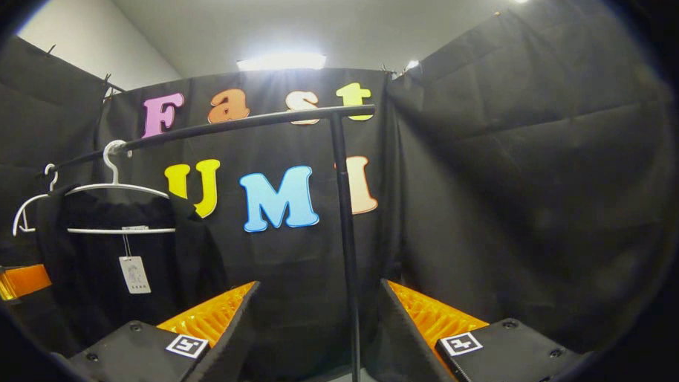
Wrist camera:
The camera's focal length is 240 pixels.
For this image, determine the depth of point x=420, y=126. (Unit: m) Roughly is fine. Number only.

0.97

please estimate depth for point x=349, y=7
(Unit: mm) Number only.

1823

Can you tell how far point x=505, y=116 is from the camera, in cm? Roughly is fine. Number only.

56

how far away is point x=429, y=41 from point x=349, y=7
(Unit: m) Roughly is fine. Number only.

1.11

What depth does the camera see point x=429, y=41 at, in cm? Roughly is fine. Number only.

225

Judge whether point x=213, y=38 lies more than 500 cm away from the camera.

No.

